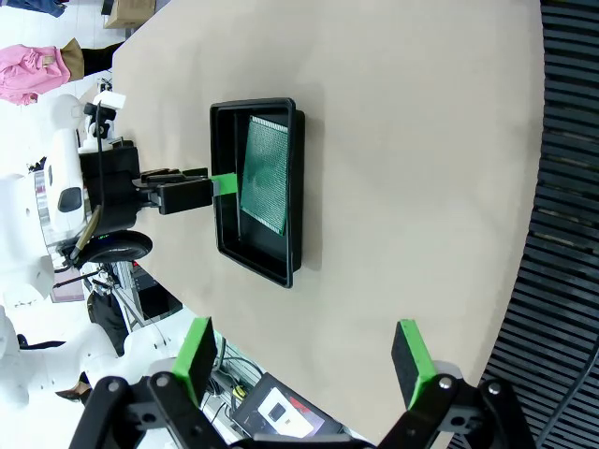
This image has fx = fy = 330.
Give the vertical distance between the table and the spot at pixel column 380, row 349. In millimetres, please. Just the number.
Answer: 0
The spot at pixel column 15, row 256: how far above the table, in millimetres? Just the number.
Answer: 274
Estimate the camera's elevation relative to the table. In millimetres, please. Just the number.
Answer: 238
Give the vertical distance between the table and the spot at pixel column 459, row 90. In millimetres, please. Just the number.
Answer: 0
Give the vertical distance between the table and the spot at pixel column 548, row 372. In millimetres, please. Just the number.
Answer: 21
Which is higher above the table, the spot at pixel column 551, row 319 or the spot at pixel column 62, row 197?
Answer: spot at pixel column 62, row 197
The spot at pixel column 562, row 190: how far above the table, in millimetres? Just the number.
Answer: 20
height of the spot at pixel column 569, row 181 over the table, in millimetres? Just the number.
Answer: 22
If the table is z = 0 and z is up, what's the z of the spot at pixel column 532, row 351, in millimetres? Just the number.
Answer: 21
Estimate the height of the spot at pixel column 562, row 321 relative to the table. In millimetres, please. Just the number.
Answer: 21
